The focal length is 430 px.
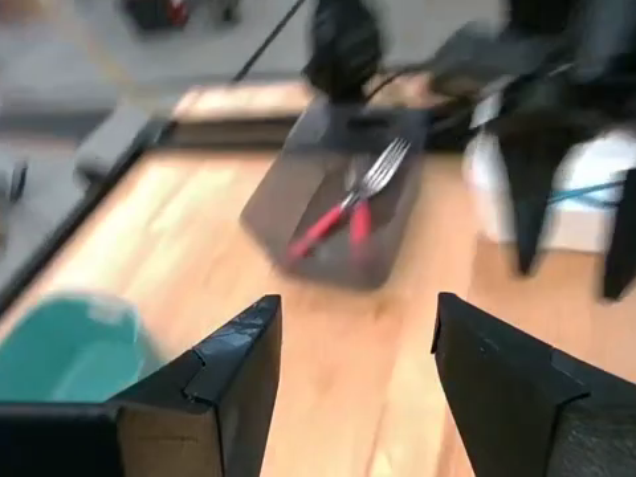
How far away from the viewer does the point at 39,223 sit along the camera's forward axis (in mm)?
2317

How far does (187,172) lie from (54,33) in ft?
17.44

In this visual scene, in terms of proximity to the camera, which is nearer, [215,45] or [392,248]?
[392,248]

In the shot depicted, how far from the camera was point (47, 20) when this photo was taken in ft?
16.77

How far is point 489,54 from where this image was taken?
0.18 m

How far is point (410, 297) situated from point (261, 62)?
285.5 cm

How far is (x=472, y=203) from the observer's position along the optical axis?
45.5 cm

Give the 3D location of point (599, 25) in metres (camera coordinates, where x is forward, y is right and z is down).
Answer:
(0.183, 0.119, -0.090)

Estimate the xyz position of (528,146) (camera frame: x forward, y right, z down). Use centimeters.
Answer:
(20.0, 9.7, -4.3)

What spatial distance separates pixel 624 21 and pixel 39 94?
4.41m

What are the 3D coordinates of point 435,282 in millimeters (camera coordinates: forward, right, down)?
(400, 109, 41)

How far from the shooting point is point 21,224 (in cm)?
235.3

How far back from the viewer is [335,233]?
467 millimetres

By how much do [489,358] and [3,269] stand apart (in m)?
2.66

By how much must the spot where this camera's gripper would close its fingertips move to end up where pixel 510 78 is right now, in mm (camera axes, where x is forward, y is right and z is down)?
(72, 73, -87)

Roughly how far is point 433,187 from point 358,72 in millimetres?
155

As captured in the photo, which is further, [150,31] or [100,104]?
[150,31]

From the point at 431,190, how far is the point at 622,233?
27.7 centimetres

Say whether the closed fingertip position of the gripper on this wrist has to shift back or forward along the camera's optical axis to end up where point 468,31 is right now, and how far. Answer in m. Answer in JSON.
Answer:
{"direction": "forward", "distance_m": 0.072}

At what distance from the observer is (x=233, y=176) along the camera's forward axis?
60.2cm

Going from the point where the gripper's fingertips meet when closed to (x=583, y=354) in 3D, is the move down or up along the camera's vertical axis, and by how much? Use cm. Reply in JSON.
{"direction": "down", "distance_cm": 6.7}

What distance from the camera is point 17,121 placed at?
3356 millimetres

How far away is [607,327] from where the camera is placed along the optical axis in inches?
13.12

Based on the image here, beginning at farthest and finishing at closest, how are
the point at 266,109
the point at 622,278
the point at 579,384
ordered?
1. the point at 266,109
2. the point at 622,278
3. the point at 579,384

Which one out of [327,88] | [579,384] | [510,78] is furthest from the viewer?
[327,88]

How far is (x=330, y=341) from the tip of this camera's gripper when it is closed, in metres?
0.29

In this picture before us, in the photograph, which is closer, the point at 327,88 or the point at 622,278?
the point at 622,278
